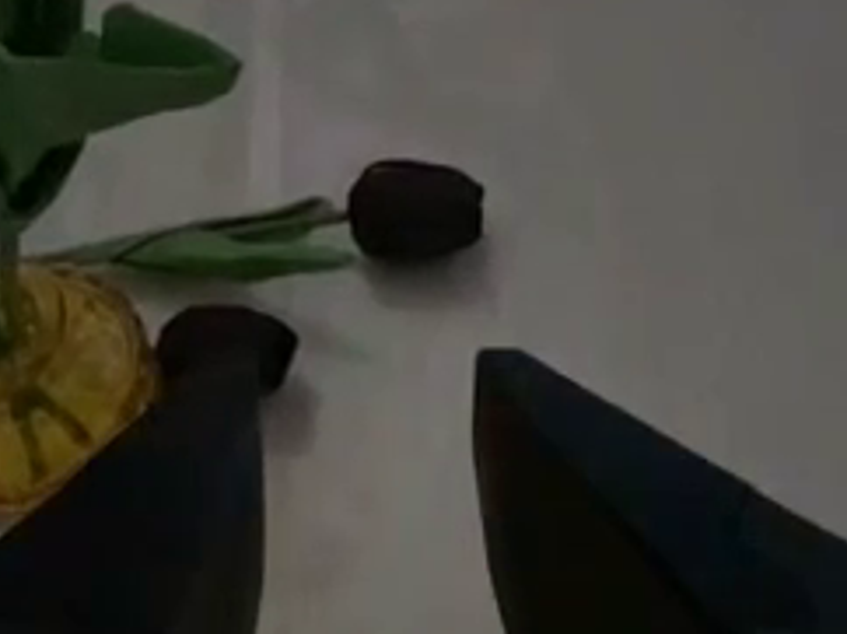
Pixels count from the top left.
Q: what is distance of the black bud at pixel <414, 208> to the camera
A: 37.7 cm.
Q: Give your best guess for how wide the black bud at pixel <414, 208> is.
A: 4.4 cm.
